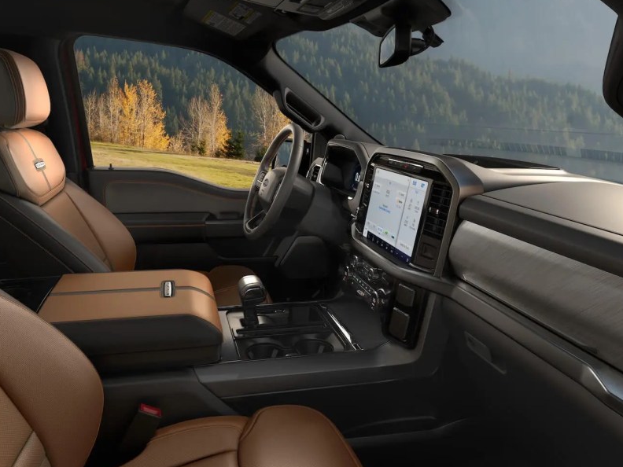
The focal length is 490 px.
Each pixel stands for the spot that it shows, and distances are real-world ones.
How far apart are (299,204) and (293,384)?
0.91 m

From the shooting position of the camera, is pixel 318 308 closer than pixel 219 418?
No

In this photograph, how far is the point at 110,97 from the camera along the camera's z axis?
310 cm

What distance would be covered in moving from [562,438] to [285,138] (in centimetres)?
151

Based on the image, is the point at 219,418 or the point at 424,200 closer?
the point at 219,418

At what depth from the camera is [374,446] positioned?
1498 millimetres

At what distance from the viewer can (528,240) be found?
1.07 meters

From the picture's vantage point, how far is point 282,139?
7.07 ft

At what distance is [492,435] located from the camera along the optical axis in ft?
4.65

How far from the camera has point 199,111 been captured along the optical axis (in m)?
3.52

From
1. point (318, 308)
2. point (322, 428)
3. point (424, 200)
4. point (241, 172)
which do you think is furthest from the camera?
point (241, 172)

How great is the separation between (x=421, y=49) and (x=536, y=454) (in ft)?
5.42

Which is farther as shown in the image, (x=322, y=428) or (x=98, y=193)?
(x=98, y=193)

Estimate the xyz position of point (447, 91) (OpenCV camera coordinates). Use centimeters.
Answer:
(77, -81, 281)

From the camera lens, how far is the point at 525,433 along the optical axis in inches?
50.1

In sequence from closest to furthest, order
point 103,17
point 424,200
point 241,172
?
point 424,200 < point 103,17 < point 241,172

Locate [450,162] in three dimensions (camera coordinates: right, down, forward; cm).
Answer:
(39, -20, 140)

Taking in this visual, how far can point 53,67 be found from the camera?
2438mm

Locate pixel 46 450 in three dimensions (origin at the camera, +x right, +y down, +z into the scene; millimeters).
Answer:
(-462, 379, 840)

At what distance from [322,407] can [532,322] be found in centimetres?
66

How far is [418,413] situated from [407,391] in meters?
0.09

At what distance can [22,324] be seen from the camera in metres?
0.88

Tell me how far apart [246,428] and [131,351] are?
384mm
